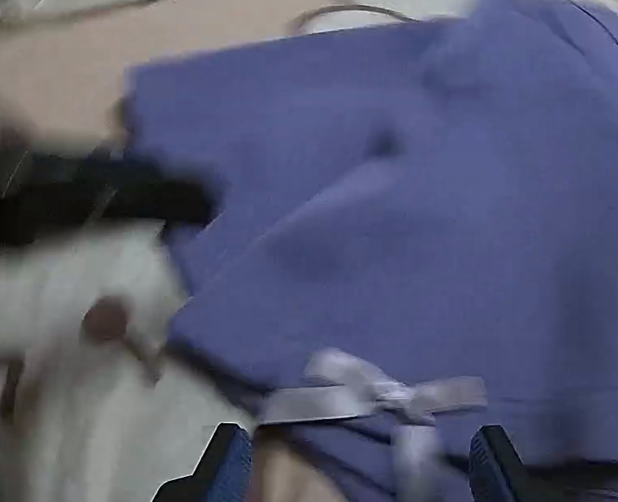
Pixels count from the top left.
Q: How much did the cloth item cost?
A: I can't tell from the photo.
Q: Check whether the distance from the camera to the bow at (399, 400) is below 10 centimetres. Return a boolean.
A: false
Q: What's the z-distance of point (248, 288) from the camera (cm)? Tell me briefly.
A: Looking through the camera, point (248, 288) is about 17.1 centimetres away.
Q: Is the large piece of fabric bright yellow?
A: No, it's bluish-purple.
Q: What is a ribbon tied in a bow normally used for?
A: It is normally used as a decoration on clothes, gifts or hair.
